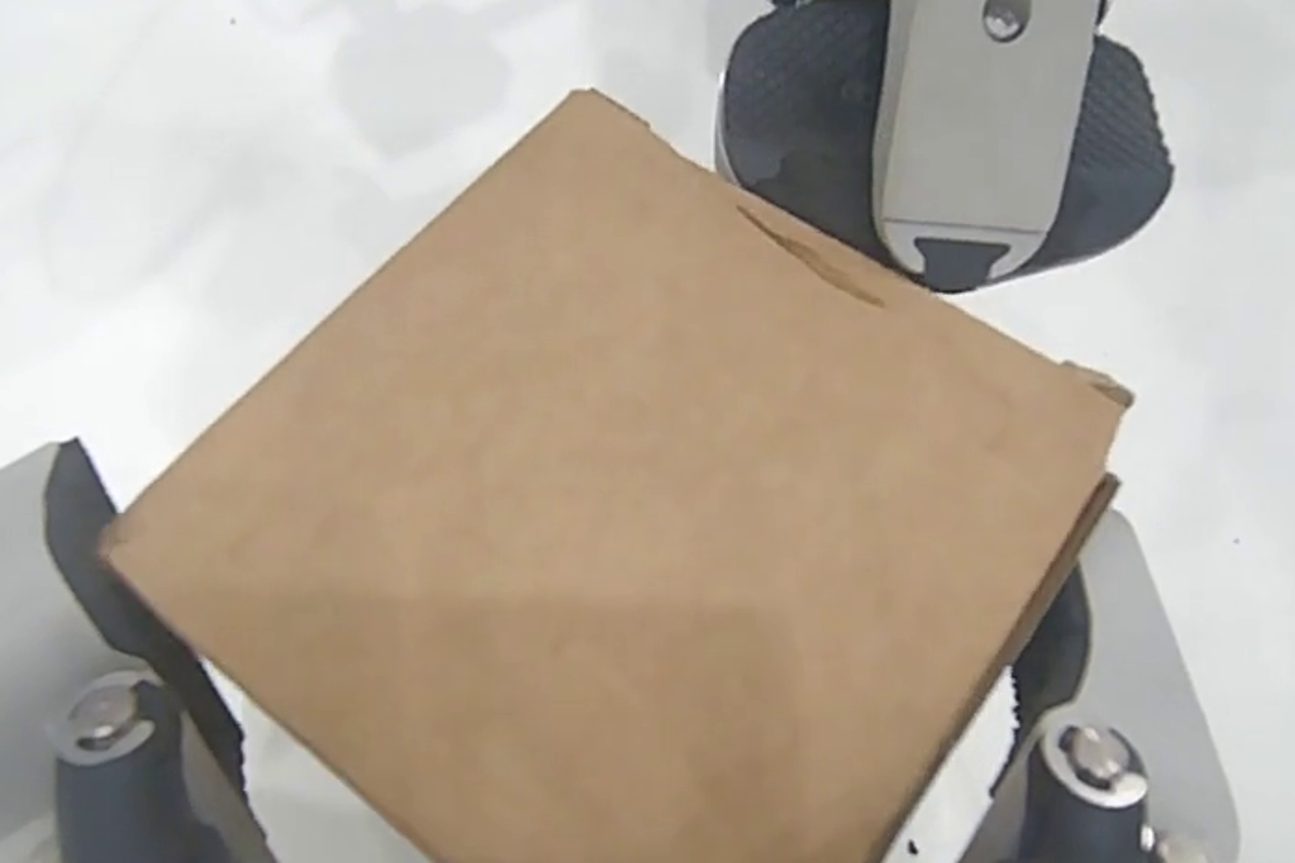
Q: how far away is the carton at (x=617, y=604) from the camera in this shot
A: 90 millimetres
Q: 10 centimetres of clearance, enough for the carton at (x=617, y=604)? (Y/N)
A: Y
